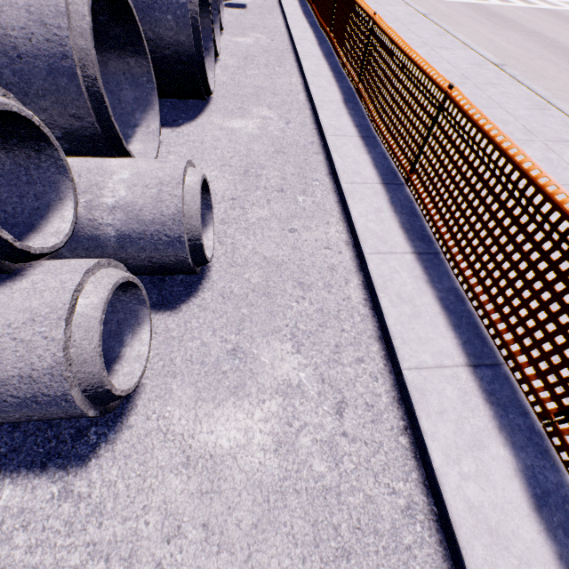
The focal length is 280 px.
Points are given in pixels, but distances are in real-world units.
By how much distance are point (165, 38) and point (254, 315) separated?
4334mm

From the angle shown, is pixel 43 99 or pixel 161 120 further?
pixel 161 120

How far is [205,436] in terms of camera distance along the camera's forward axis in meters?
2.05

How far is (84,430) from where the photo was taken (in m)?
2.03

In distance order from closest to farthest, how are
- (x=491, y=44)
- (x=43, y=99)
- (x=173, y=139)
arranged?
(x=43, y=99) → (x=173, y=139) → (x=491, y=44)

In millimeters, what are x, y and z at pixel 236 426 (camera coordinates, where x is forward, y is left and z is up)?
(2104, 358, -1048)

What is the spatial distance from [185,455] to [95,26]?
4.92 m

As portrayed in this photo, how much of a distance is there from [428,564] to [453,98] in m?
3.87

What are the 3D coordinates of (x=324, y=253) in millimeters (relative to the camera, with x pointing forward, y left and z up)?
(3188, -453, 344)

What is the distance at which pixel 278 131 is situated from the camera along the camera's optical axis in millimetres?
4773

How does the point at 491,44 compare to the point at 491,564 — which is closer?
the point at 491,564

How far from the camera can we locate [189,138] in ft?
14.6

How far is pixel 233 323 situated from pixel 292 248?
112 centimetres

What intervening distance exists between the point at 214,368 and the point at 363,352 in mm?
1286

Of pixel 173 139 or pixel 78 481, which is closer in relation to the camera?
pixel 78 481

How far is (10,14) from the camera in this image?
227 cm

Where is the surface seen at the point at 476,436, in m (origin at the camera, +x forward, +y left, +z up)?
(2.04, -1.38, -1.08)

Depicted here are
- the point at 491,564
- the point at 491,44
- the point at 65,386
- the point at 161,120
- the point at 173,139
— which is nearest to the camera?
the point at 65,386

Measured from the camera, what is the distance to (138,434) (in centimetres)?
203

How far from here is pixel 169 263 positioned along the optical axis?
2.46m

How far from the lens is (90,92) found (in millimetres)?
2578

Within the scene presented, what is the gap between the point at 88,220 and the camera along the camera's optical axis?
7.14ft

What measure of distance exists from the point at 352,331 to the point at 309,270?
79 centimetres
